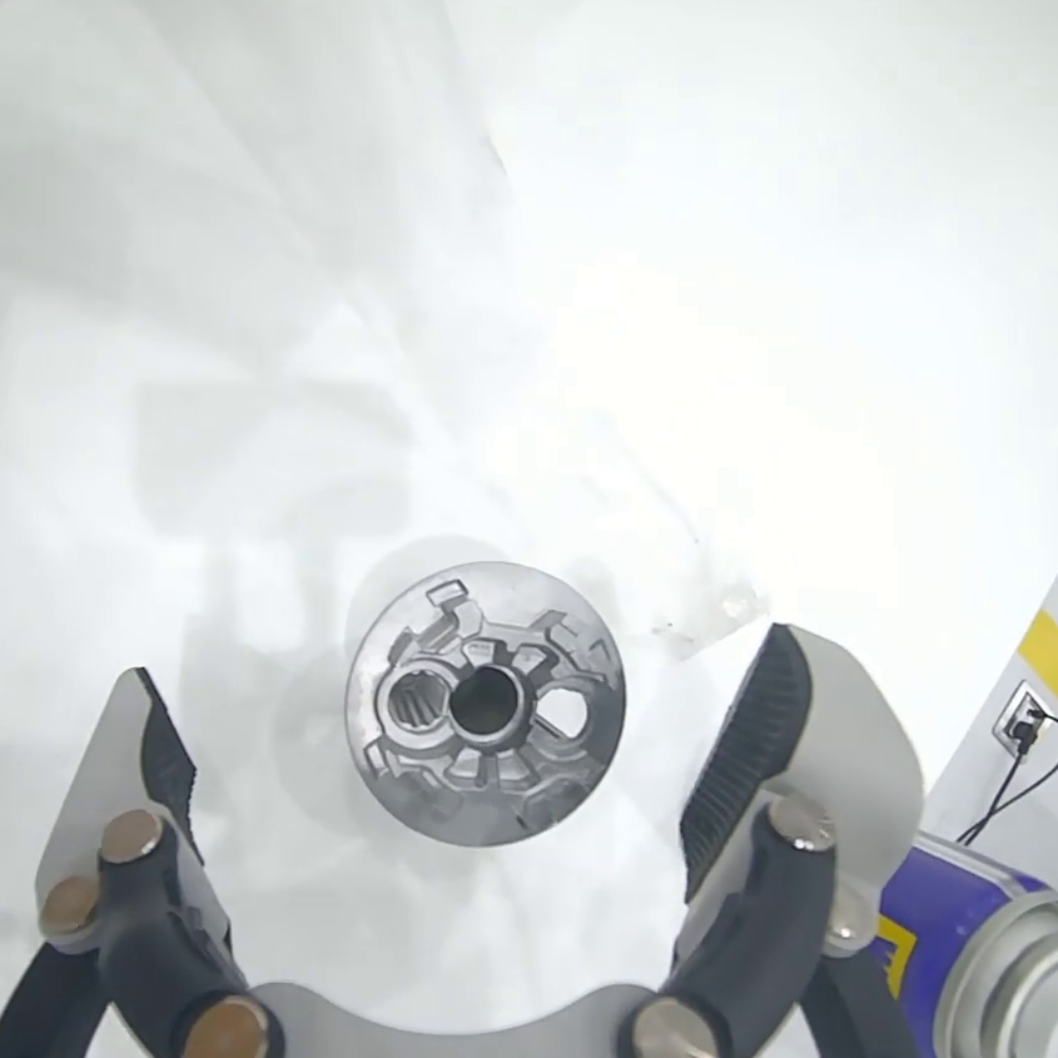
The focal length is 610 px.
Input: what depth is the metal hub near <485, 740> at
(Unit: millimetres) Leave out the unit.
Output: 124
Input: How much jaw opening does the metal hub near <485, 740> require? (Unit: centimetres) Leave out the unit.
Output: 5.6
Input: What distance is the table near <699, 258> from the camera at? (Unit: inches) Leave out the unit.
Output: 7.1
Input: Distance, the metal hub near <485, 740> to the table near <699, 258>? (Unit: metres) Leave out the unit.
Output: 0.159
